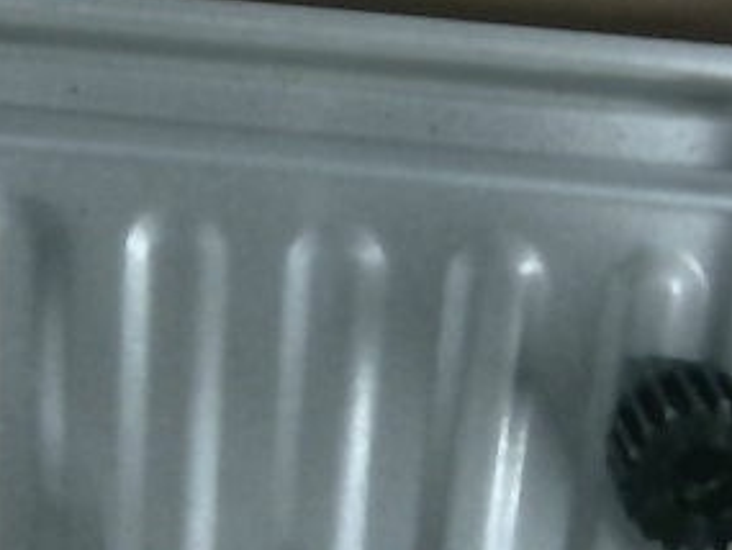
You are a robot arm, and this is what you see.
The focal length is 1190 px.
Judge whether the surface at [455, 224] lies more than 20 centimeters away from the camera. nope
How far is the surface at [165, 286] from me, looking through this camera in centimetres? The depth is 15.4 centimeters.
Is the surface at [6, 463] less than 10 centimeters from the camera? nope
Need depth of the tray near [335, 11] from the camera. [centimetres] The tray near [335, 11] sits about 14.6 centimeters away.
